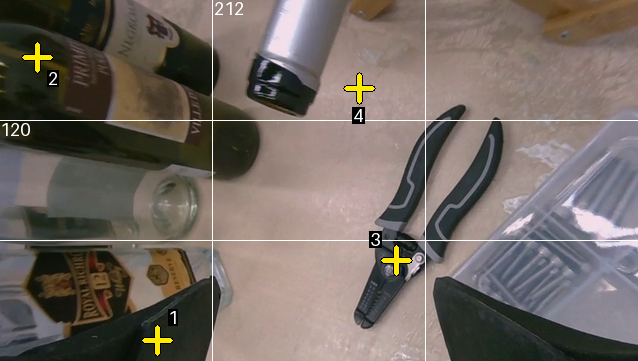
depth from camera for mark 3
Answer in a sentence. The distance from the camera to mark 3 comes out to 27.1 centimeters.
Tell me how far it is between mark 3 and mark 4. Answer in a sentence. Measured in 3D, the distance from mark 3 to mark 4 is 14.5 centimeters.
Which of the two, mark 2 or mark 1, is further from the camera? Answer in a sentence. Between mark 2 and mark 1, the more distant from the lens is mark 2.
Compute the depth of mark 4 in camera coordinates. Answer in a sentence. Mark 4 lies at roughly 31.6 centimeters from the camera.
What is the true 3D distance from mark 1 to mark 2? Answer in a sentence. distance from mark 1 to mark 2 is roughly 20.0 centimeters
